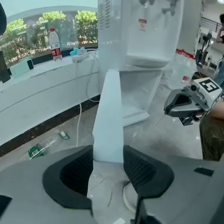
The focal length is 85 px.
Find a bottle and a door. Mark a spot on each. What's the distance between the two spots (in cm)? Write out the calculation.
Bottle: at (54, 44), depth ≈ 44.6 cm
Door: at (108, 115), depth ≈ 12.7 cm
Difference in the image plane ≈ 54.1 cm
Depth difference = 44.6 - 12.7 = 31.9 cm
Distance = √(difference in the image plane² + depth difference²) = √(54.1² + 31.9²) = 62.8 cm
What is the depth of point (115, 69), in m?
0.308
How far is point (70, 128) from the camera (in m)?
0.562
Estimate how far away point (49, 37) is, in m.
0.413
